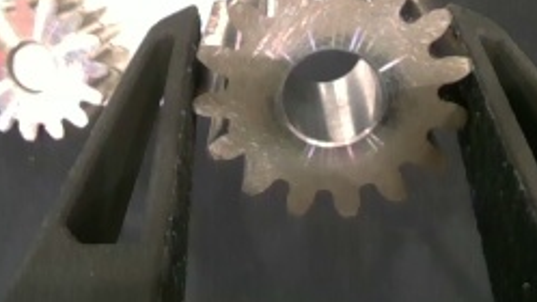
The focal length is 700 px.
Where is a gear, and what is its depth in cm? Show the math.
Pixel: (324, 126)
Edges: (215, 119), (434, 42)
Size in the image = sqrt((434 - 215)^2 + (119 - 42)^2) = 232 px
Real size ≈ 3.5 cm
Depth = focal length * real size / size in the image = 700 * 3.5 / 232 = 10.6 cm
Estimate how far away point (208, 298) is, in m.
0.24
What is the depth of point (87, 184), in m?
0.09
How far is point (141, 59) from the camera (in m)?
0.10
